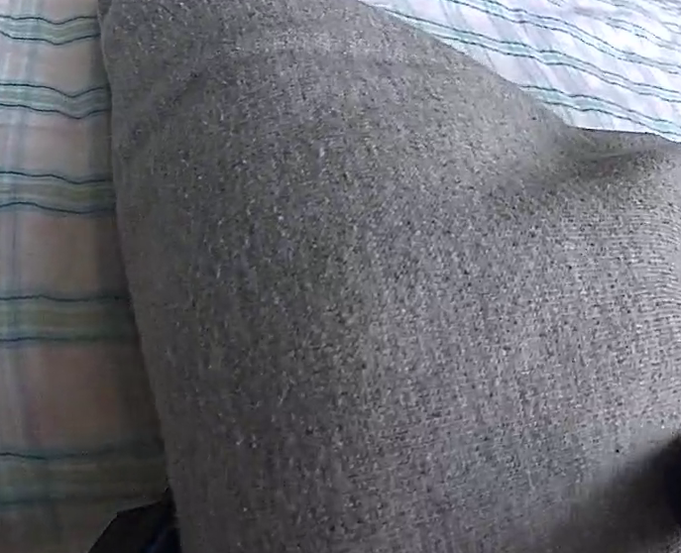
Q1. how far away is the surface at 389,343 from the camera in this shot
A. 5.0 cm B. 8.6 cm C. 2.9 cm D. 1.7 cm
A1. B

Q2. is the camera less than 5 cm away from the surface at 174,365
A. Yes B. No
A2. B

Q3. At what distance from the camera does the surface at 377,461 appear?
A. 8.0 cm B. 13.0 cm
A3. A

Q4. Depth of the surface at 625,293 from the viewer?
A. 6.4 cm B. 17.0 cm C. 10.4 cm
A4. C

